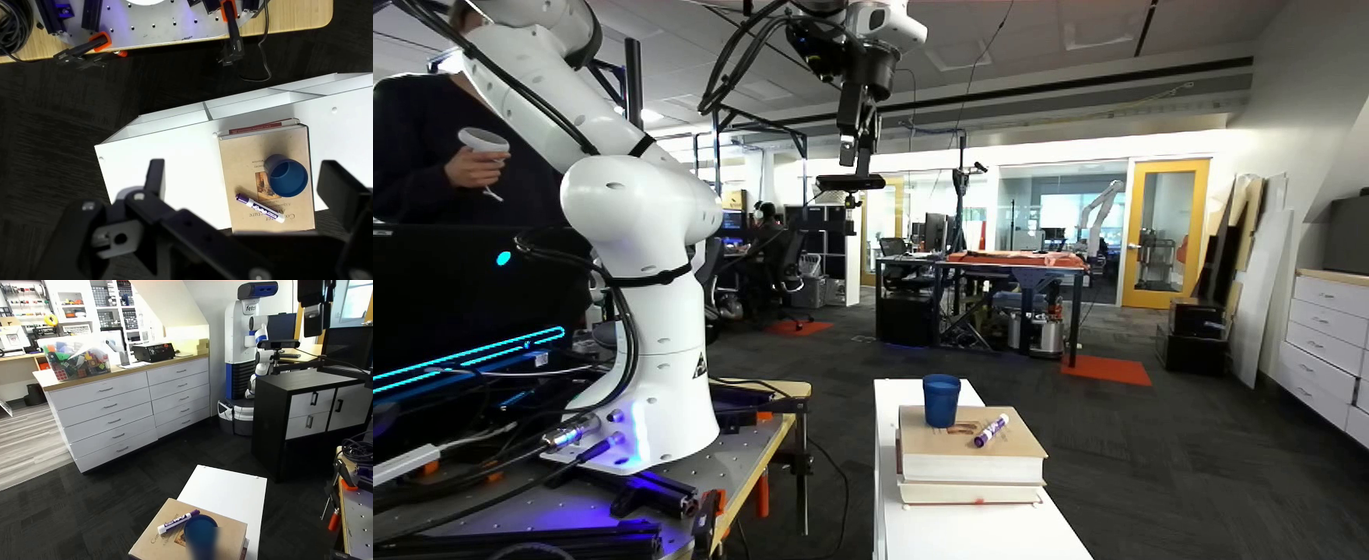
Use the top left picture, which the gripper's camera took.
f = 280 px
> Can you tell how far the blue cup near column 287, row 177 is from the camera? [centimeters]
Maybe 61.1cm.
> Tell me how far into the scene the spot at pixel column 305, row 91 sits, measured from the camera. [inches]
It's 36.8in away.
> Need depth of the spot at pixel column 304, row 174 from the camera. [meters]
The spot at pixel column 304, row 174 sits about 0.552m away.
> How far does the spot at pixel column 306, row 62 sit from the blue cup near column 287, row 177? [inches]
About 33.3in, straight-line.
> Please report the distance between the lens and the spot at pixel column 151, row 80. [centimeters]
I'd estimate 129.6cm.
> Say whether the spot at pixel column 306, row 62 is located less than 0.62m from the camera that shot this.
no
